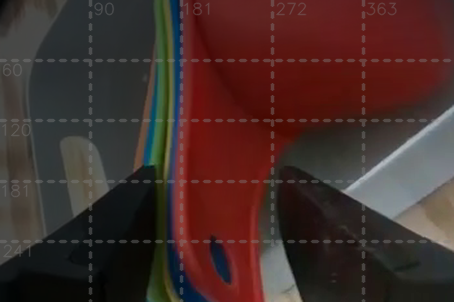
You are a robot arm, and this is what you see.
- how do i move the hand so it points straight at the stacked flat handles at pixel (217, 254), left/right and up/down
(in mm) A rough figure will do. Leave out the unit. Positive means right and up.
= -2, -8
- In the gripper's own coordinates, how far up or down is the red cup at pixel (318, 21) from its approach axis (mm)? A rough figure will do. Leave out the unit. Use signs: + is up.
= 42
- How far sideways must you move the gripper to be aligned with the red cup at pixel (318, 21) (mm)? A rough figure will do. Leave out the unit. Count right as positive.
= 22
